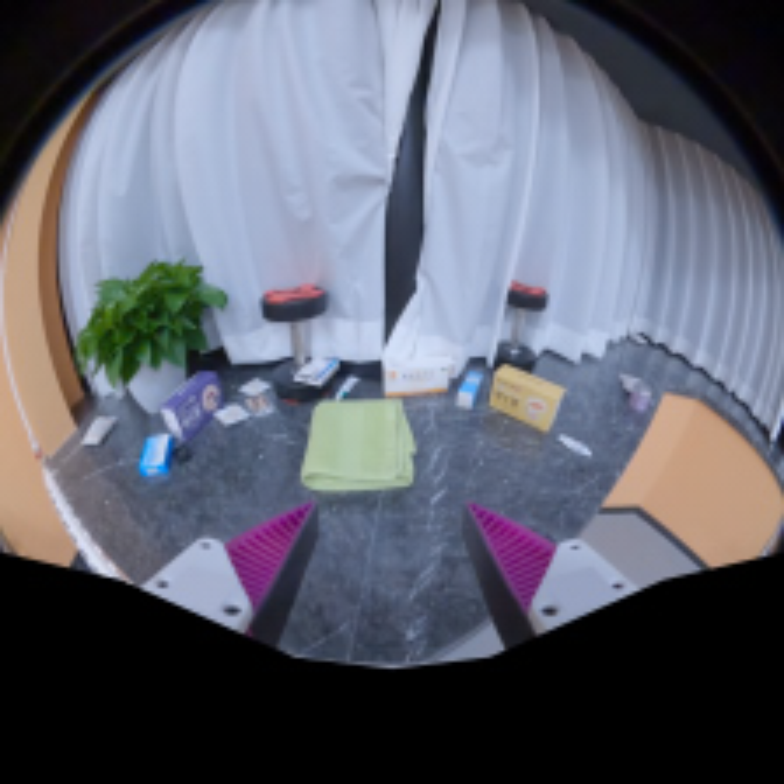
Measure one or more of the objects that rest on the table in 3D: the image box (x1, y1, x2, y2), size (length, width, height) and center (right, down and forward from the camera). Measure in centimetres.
1. green folded towel: [301, 399, 416, 490], [20.4, 17.6, 6.8], [-5.8, 9.7, 58.1] cm

